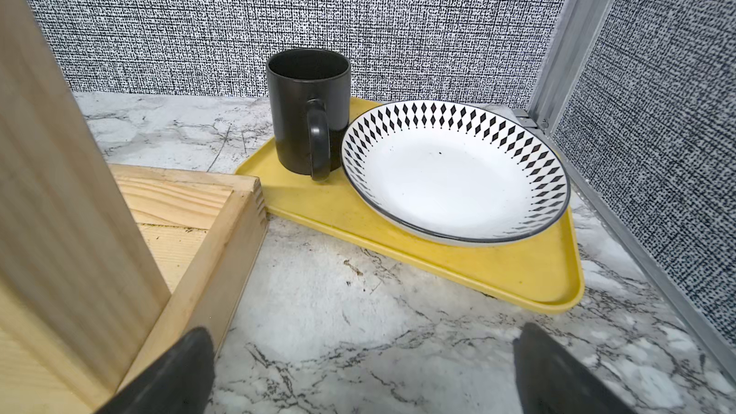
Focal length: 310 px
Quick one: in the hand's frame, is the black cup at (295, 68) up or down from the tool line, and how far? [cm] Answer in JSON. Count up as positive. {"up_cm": 3.4}
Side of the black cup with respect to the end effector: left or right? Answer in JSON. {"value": "left"}
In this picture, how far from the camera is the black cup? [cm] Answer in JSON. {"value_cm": 31.7}
